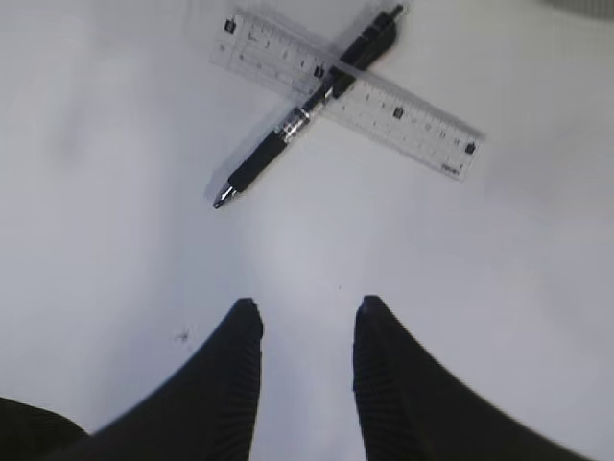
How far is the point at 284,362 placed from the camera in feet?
0.966

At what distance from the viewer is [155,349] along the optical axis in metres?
0.286

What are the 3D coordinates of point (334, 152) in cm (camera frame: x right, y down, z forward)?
(1.5, -3.4, 26.9)

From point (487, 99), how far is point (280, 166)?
4.89 inches

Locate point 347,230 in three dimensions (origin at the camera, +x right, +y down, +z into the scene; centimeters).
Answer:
(2.3, 1.1, 28.0)

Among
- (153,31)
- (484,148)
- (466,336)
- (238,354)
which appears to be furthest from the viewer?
(466,336)

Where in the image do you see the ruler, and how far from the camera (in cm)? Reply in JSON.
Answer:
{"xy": [403, 115], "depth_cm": 26.6}

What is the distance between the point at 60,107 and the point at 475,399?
25.3 centimetres

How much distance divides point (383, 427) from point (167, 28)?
22.9 cm

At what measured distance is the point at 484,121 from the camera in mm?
272

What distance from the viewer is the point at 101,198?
265 mm

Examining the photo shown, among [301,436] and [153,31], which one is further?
[301,436]

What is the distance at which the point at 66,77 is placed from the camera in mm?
250

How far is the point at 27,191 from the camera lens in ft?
0.856

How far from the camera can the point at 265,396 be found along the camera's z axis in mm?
298

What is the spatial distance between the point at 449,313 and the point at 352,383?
0.249 feet

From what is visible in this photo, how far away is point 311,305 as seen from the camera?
28.8 centimetres

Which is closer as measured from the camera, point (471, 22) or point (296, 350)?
point (471, 22)
